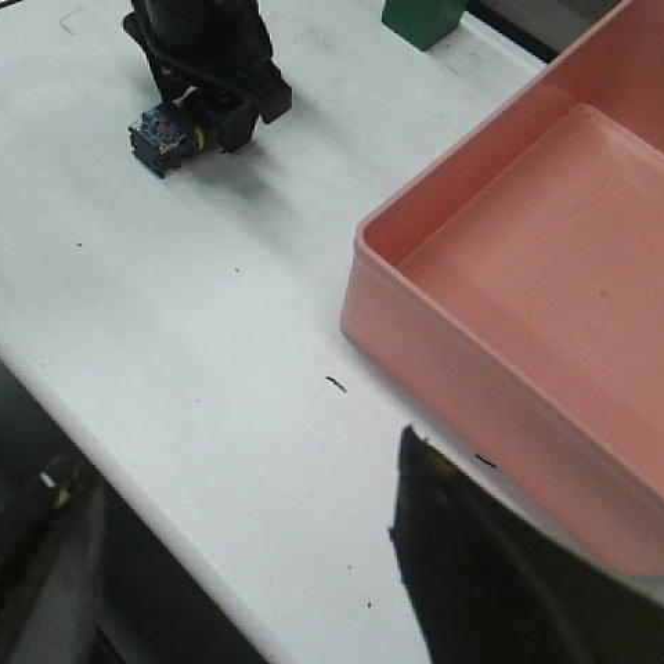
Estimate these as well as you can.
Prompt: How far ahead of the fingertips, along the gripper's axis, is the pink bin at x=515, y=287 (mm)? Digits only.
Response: 344

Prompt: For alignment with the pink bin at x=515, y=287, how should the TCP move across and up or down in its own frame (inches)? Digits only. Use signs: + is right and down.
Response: [+7, +3]

